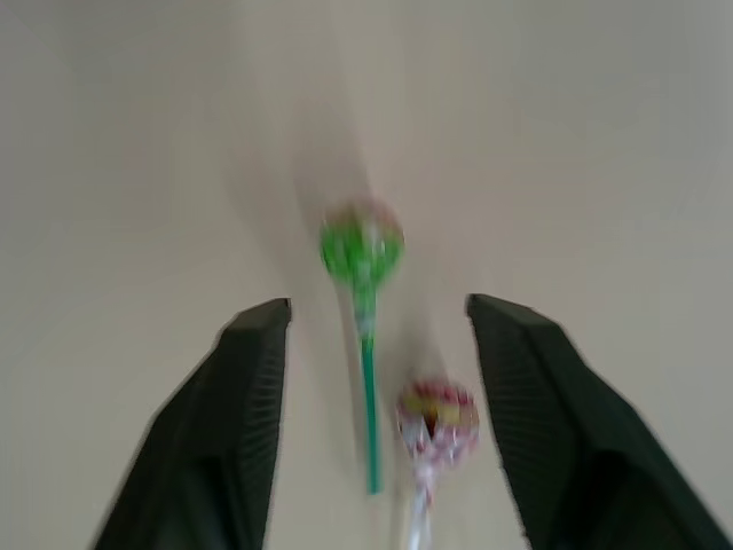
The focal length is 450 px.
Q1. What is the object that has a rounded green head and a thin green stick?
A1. It appears to be a lollipop in a wrapper.

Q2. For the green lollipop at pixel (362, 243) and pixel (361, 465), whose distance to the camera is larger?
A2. pixel (361, 465)

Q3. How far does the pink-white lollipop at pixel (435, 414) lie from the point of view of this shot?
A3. 14.7 centimeters

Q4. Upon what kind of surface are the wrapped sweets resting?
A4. A plain, pale surface

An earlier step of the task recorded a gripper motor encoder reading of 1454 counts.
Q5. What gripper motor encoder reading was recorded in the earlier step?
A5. The recorded reading was 1454 counts.

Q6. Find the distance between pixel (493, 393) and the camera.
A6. 9.1 centimeters

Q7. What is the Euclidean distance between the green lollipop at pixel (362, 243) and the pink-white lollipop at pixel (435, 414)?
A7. 6.1 centimeters

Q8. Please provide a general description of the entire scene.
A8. Two wrapped lollipops lie on a plain, pale surface, one with a green wrapper and stick and the other with a pink and white wrapper. The dark jaws of a gripper extend into view from the lower left and lower right. The image is somewhat blurry and dimly lit.

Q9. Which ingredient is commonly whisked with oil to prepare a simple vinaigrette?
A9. Vinegar

